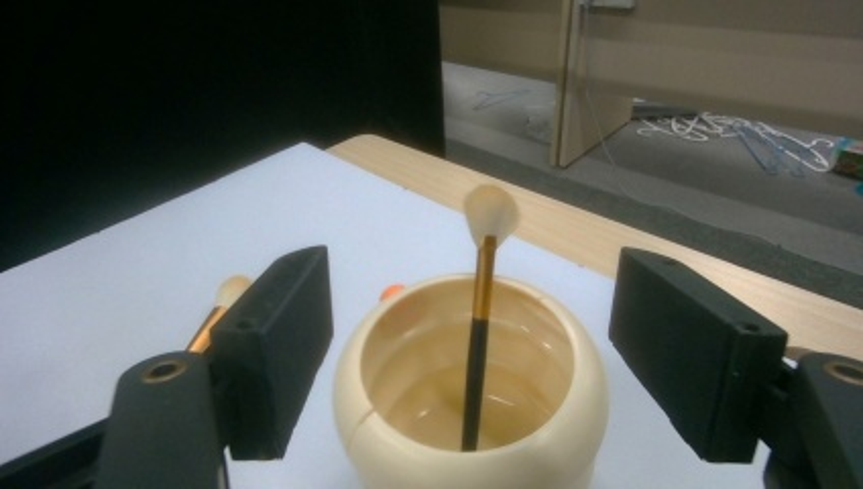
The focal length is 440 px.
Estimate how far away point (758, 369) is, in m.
0.068
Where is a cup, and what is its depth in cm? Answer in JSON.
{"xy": [399, 373], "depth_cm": 20.8}
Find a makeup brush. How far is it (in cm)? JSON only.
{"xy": [489, 204], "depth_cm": 18.4}
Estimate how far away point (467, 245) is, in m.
0.378
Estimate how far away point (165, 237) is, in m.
0.423
